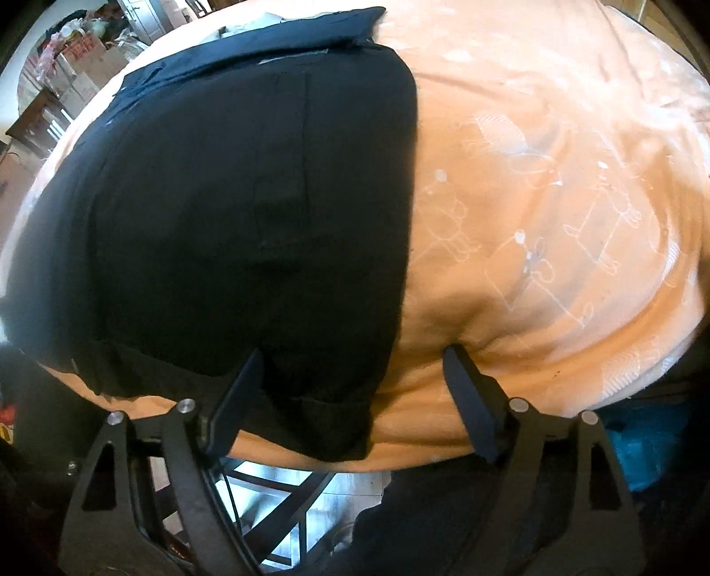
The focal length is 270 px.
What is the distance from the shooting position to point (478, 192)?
4.63 inches

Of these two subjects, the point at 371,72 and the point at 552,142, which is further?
the point at 371,72

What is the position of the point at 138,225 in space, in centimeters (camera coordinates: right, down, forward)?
(-14.1, -3.9, 13.8)

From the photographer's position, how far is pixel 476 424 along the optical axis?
0.259 ft

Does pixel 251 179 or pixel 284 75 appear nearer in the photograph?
pixel 251 179

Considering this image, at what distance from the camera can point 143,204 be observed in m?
0.14

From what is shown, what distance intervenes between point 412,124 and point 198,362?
0.18 meters

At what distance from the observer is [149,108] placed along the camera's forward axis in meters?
0.19

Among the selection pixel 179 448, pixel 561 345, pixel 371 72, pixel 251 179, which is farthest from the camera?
pixel 371 72

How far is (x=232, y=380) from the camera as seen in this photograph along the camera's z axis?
3.62 inches

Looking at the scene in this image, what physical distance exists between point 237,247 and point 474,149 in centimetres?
13.5

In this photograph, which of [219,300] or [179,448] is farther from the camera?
[219,300]

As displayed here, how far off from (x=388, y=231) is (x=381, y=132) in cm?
6.4

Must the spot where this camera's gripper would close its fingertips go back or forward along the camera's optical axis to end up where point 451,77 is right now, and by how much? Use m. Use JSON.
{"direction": "forward", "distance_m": 0.028}

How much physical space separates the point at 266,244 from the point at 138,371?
0.472 ft

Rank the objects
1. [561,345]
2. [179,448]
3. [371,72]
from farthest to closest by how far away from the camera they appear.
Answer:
[371,72], [561,345], [179,448]

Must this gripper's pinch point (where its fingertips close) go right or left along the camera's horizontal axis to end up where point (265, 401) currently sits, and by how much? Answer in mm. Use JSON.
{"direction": "left", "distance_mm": 47}

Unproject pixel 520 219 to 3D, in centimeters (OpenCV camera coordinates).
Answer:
(8.1, -3.1, 11.1)

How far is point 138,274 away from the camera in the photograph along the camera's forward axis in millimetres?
135

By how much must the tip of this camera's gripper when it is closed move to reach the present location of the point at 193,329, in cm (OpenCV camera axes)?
(-8.8, -1.1, 0.3)

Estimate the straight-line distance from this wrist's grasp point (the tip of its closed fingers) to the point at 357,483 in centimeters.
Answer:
63.1

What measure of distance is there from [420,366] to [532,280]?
0.221 feet

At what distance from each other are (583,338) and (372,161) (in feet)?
0.47

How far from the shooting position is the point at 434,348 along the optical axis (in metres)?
0.12

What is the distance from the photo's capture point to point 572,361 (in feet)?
0.35

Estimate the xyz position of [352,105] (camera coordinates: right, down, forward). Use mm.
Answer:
(0, -114, 148)

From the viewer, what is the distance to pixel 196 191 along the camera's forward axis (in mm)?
135
